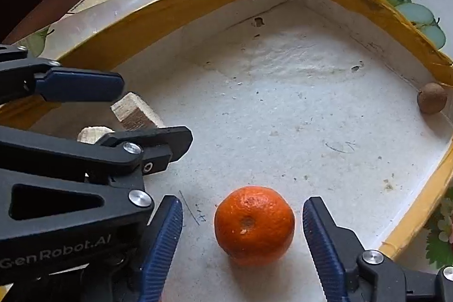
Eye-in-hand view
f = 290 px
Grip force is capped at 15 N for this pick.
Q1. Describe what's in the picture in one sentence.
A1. A black gripper reaches into a shallow box with an orange fruit between its fingers, some pale wooden pieces on the left and a small brown object in the far right corner.

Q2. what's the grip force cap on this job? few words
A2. 15 N

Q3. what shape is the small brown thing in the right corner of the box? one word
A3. Round

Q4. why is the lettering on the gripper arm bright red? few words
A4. It isn't red, it's pale grey.

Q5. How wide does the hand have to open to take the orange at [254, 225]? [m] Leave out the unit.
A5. 0.03

